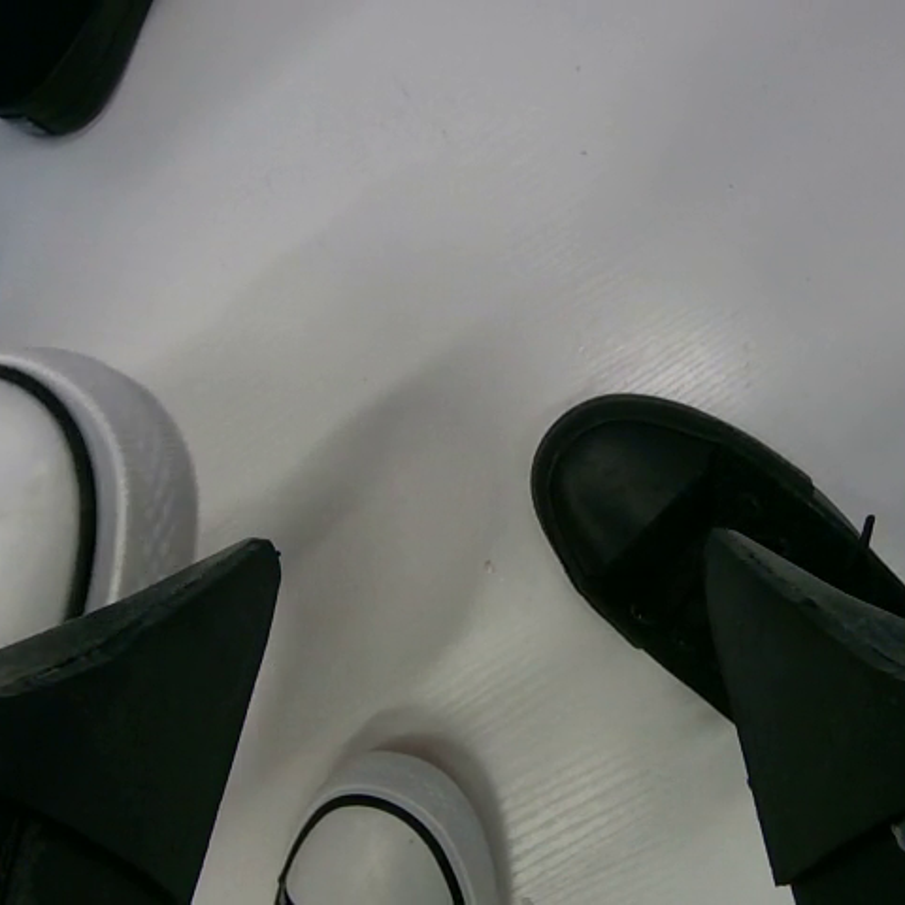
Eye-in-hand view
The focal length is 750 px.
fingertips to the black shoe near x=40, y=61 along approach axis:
260 millimeters
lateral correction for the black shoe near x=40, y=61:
left
